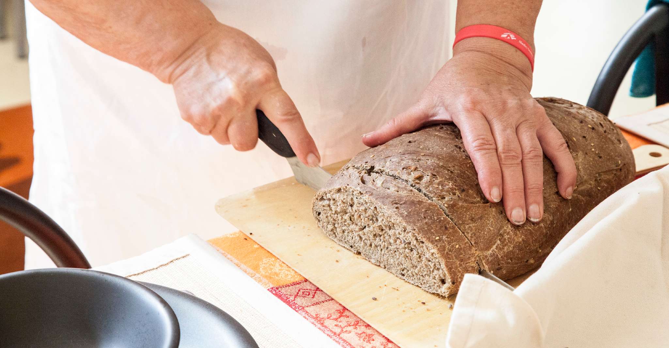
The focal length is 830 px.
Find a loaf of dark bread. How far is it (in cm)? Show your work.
Pixel: (449, 202)
Edge pixels: (324, 229), (631, 170)
Size in pixels = √((631 − 324)² + (229 − 170)²) = 313 px
Real size ≈ 25.0 cm
Distance from the camera = focal length × real size ÷ size in pixels = 830 × 25.0 ÷ 313 = 66.3 cm
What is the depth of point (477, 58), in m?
0.720
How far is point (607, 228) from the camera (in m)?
0.543
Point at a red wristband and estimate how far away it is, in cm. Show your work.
Pixel: (498, 36)
Edge pixels: (461, 29), (531, 49)
Size in pixels = √((531 − 461)² + (49 − 29)²) = 73 px
Real size ≈ 6.5 cm
Distance from the camera = focal length × real size ÷ size in pixels = 830 × 6.5 ÷ 73 = 73.9 cm
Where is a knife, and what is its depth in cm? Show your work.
Pixel: (312, 172)
Edge pixels: (257, 132), (512, 290)
Size in pixels = √((512 − 257)² + (290 − 132)²) = 300 px
Real size ≈ 26.0 cm
Distance from the camera = focal length × real size ÷ size in pixels = 830 × 26.0 ÷ 300 = 71.9 cm
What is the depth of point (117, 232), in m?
0.868
